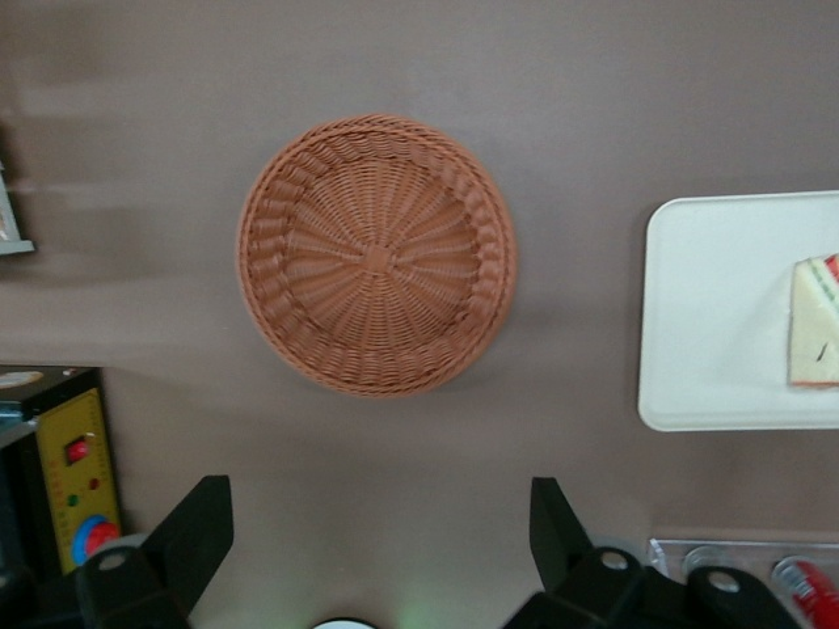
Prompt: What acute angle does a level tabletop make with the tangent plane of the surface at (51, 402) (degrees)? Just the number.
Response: 87

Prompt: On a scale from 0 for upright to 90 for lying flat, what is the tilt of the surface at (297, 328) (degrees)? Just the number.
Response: 34

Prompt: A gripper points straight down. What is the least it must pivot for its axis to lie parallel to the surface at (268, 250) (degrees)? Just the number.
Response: 33

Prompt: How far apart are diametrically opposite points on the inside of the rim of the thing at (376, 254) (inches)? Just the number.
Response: 10.8

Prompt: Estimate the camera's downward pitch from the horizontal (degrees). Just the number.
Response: 76

